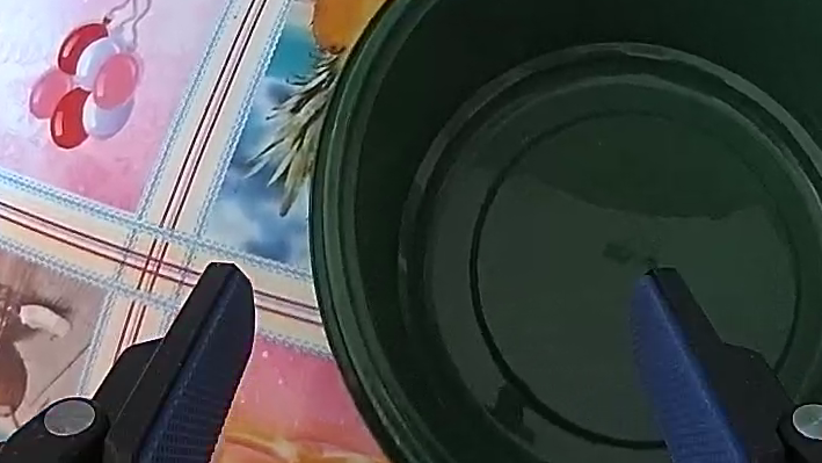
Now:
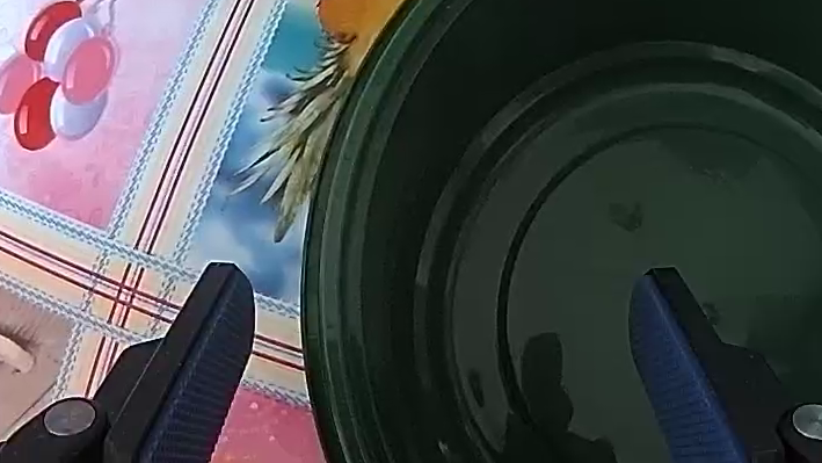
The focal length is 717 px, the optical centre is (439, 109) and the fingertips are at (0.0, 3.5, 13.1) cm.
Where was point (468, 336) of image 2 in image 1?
[448, 290]
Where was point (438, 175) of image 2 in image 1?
[415, 152]
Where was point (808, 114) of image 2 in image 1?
[738, 101]
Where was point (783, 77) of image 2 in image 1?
[713, 70]
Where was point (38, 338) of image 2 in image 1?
[75, 306]
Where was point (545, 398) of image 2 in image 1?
[518, 344]
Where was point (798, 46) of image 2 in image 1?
[726, 44]
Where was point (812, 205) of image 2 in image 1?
[745, 182]
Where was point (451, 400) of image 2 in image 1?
[435, 343]
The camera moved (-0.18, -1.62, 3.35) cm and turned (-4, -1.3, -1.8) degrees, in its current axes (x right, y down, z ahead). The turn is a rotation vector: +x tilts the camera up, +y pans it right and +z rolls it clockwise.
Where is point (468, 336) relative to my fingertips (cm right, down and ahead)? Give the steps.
Match in image 1: (448, 290)
Lens distortion: small
Corrected for the turn = (448, 290) rotated by (4, 1.3, 1.8) degrees = (459, 238)
Shift in y = 238 - 336 = -98 px
Pixels from centre = 238 - 109 = 129 px
Depth = (focal length · move down - pixels from centre · move ahead) / shift = (717 · (-1.62) - 129 · 3.35) / (-98) = (-1161.54 - 432.15) / (-98) = -1593.69 / (-98) = 16.3 cm
Right of the camera ≈ 0.7 cm
Down from the camera ≈ 5.3 cm
From the fingertips = (right, down, depth) - fingertips = (0.7, 5.3, 16.3) - (0.0, 3.5, 13.1) = (0.7, 1.8, 3.2) cm
Is that point where the fingertips would close? no
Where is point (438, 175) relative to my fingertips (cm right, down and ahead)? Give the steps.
Match in image 1: (415, 152)
Lens distortion: small
Corrected for the turn = (415, 152) rotated by (4, 1.3, 1.8) degrees = (431, 101)
Shift in y = 101 - 175 = -74 px
Pixels from centre = 101 - 109 = -8 px
Depth = (focal length · move down - pixels from centre · move ahead) / shift = (717 · (-1.62) - (-8) · 3.35) / (-74) = (-1161.54 - (-26.8)) / (-74) = -1134.74 / (-74) = 15.3 cm
Right of the camera = (x - centre x) · depth / focal length = (438 - 439) · 15.3 / 717 = 0.0 cm
Down from the camera = (y - centre y) · depth / focal length = (175 - 109) · 15.3 / 717 = 1.4 cm
From the fingertips = (right, down, depth) - fingertips = (0.0, 1.4, 15.3) - (0.0, 3.5, 13.1) = (0.0, -2.1, 2.2) cm
Is that point where the fingertips would close? no
